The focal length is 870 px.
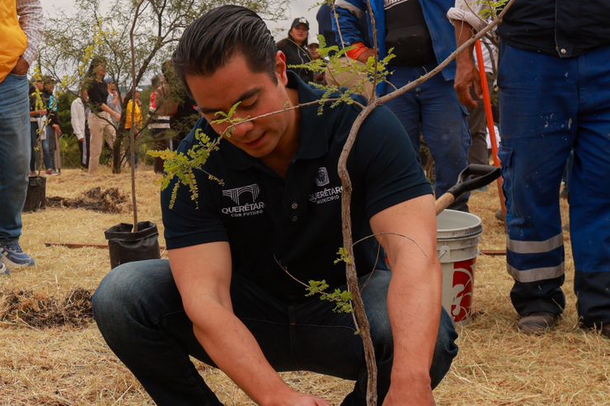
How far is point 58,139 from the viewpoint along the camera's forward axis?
47.8 feet

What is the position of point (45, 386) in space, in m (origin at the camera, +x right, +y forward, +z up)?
(-0.91, 2.98, -0.64)

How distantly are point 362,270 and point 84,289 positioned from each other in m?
2.37

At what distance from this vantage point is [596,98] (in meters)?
3.59

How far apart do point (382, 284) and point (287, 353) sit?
1.02 feet

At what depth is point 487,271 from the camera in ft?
16.8

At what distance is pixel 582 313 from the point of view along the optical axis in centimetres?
374

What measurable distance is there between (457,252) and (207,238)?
5.44 ft

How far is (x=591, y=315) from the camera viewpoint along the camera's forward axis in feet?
12.1

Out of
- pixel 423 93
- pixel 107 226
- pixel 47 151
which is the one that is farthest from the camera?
pixel 47 151

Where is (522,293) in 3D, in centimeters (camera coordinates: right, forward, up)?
(92, 388, -38)

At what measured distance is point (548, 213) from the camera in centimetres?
378

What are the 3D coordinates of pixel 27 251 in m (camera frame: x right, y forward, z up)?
(-1.85, 5.65, -0.32)

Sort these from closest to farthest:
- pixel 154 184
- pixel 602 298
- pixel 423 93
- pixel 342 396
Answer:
pixel 342 396 → pixel 602 298 → pixel 423 93 → pixel 154 184

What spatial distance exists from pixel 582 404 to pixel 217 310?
1530 millimetres

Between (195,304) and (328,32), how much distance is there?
13.4ft

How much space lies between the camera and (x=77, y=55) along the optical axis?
14591mm

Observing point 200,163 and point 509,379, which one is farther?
point 509,379

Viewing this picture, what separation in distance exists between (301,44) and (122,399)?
6.48 metres

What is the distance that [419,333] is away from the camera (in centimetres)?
178

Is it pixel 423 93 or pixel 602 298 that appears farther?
pixel 423 93

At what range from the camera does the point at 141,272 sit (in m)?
2.15
